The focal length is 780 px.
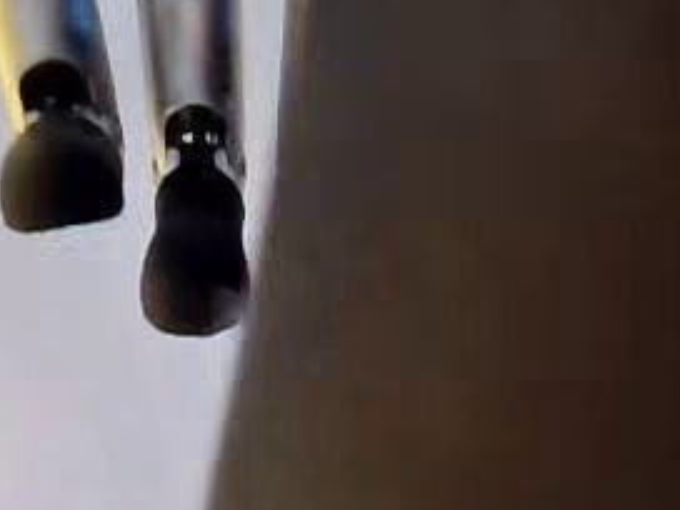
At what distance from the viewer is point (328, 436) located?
7.4 centimetres

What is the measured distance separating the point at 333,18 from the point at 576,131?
25 millimetres

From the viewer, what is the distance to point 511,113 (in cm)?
6.8

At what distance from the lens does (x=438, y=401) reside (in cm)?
7.1

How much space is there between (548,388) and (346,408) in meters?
0.019

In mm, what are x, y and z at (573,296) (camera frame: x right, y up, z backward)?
(19, -4, -66)

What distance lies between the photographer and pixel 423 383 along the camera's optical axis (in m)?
0.072

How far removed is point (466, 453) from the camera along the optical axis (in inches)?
2.66

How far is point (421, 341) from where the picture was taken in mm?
73

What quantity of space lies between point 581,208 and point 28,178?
3.32 inches

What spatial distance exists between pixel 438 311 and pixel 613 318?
16mm

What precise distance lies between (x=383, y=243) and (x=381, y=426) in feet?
0.056

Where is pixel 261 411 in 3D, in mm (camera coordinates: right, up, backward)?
(-8, -17, -82)

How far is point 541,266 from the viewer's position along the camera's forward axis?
0.222 feet

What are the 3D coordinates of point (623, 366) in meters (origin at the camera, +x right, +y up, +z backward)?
(0.021, -0.009, -0.060)

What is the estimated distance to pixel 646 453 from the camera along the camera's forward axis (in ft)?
0.189

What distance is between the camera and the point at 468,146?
7.0cm
